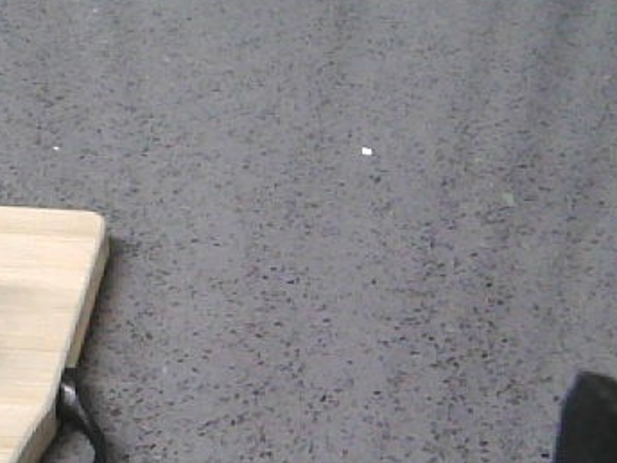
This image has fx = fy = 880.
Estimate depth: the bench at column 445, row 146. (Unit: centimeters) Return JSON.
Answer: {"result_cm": 44.3}
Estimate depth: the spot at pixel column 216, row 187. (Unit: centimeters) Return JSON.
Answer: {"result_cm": 40.6}
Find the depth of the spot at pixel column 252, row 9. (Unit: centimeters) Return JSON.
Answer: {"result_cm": 54.6}
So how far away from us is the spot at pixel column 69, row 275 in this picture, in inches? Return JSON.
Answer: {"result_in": 13.0}
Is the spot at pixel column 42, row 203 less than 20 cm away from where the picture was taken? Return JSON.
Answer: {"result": false}
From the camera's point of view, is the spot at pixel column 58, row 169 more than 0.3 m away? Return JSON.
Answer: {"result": true}
